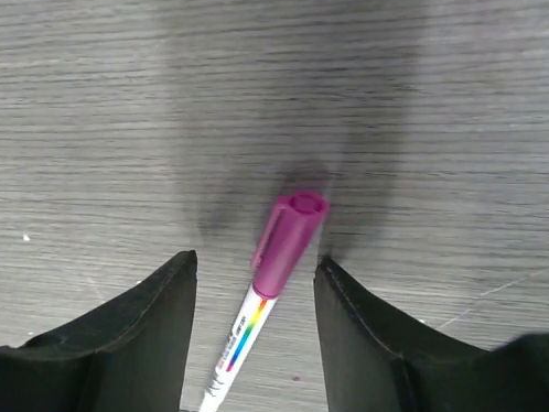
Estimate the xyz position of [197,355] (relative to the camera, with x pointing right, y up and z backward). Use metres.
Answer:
(-0.037, -0.072, -0.205)

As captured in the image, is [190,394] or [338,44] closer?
[338,44]

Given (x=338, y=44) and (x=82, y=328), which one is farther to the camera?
(x=338, y=44)

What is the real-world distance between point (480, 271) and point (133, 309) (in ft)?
0.356

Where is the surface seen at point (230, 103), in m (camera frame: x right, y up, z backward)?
(-0.012, 0.029, -0.120)

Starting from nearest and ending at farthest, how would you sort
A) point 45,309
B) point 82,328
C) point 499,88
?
point 82,328
point 499,88
point 45,309

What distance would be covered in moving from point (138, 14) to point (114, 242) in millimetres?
89

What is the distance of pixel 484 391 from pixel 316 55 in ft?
0.281

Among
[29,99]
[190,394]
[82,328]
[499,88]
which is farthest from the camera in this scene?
[190,394]

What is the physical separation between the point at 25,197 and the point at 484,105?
0.156m

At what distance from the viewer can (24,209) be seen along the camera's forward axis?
0.163 meters

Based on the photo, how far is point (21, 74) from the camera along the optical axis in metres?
0.126

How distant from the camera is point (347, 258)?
14.8 cm

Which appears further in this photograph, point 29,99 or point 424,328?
point 29,99

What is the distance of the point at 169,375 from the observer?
0.343 feet

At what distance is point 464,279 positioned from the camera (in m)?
0.144

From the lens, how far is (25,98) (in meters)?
0.131

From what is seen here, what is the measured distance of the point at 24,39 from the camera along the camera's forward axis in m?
0.119

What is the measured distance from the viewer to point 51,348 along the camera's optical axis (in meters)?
0.065

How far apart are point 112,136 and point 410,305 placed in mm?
118

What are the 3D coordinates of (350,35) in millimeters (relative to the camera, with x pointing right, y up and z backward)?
(18, 40, -103)

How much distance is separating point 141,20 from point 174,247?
0.266ft

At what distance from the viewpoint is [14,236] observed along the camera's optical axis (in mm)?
175
